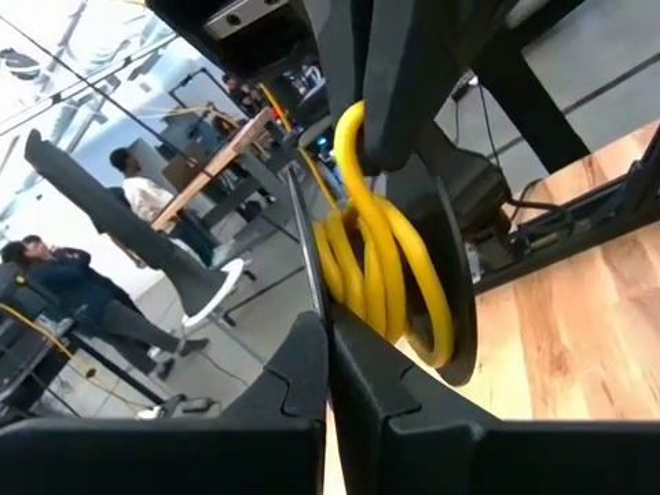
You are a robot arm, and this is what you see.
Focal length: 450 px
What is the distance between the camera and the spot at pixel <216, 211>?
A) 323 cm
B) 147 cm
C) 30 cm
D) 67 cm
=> A)
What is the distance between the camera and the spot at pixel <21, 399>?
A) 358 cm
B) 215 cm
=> B)
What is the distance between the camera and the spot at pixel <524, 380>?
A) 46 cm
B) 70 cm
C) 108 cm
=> A)
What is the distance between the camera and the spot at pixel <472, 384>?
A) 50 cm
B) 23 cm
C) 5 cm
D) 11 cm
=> A)
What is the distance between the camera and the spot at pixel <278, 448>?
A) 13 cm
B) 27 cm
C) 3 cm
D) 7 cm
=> C)
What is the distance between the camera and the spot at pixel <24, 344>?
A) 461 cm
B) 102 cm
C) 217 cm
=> C)
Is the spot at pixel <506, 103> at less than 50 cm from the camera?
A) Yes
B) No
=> B)
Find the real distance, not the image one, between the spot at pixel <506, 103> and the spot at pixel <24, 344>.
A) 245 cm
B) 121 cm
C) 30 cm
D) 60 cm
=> A)
